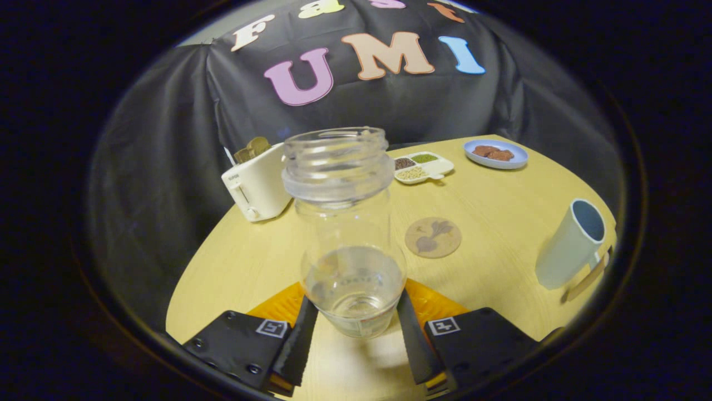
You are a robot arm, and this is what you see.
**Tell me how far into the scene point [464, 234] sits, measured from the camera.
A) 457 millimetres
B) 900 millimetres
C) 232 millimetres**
C

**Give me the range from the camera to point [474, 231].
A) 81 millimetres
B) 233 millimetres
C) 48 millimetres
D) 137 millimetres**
B

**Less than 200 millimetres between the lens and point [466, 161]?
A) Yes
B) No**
B

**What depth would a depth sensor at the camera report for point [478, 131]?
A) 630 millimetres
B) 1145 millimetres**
A

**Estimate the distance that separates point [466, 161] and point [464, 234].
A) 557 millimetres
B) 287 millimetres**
B

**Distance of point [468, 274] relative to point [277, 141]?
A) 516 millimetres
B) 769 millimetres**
B

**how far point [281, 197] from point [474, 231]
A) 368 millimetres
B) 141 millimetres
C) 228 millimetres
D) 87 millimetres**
A

